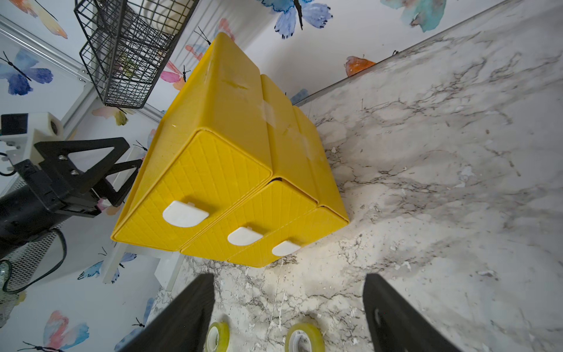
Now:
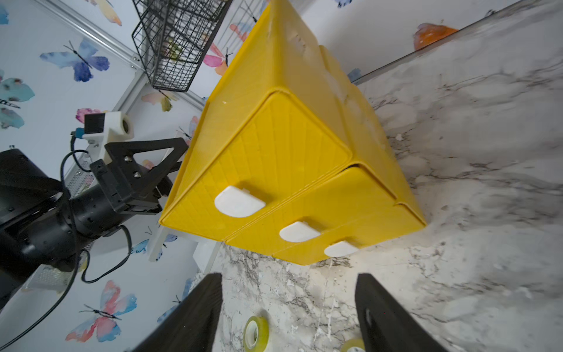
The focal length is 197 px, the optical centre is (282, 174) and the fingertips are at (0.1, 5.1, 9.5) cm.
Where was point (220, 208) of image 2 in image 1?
[168, 220]
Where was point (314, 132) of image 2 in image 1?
[238, 156]
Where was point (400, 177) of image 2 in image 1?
[332, 184]
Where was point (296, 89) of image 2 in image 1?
[219, 126]
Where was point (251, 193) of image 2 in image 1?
[195, 206]
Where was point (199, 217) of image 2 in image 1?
[150, 230]
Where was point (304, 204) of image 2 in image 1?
[244, 211]
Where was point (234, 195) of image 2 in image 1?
[180, 208]
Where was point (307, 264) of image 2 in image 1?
[263, 266]
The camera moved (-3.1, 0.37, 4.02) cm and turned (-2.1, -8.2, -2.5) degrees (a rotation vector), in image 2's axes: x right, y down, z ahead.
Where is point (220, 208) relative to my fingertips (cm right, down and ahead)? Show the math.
Same point in image 1: (168, 220)
Lens distortion: small
Corrected for the turn = (168, 220) rotated by (2.1, 8.2, 2.5) degrees = (202, 206)
Shift in x = 202 - 220 = -18 px
Pixels from centre = 202 - 282 = -80 px
Depth = (focal length · move right - pixels from centre · move ahead) / shift = (197 · (-3.1) - (-80) · 4.02) / (-18) = (-610.7 - (-321.6)) / (-18) = -289.1 / (-18) = 16.1 cm
Right of the camera ≈ -5.1 cm
Down from the camera ≈ 2.5 cm
From the fingertips = (right, down, depth) - fingertips = (-5.1, 2.5, 16.1) - (0.1, 5.1, 9.5) = (-5.2, -2.6, 6.6) cm
Between the fingers? no
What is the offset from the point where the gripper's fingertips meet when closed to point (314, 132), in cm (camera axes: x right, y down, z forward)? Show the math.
Same point in image 1: (238, 156)
Lens distortion: small
Corrected for the turn = (238, 156) rotated by (2.1, 8.2, 2.5) degrees = (268, 148)
Shift in x = 268 - 314 = -46 px
Pixels from centre = 268 - 282 = -14 px
Depth = (focal length · move right - pixels from centre · move ahead) / shift = (197 · (-3.1) - (-14) · 4.02) / (-46) = (-610.7 - (-56.28)) / (-46) = -554.42 / (-46) = 12.1 cm
Right of the camera ≈ 1.9 cm
Down from the camera ≈ -2.4 cm
From the fingertips = (right, down, depth) - fingertips = (1.9, -2.4, 12.1) - (0.1, 5.1, 9.5) = (1.8, -7.5, 2.6) cm
Between the fingers? no
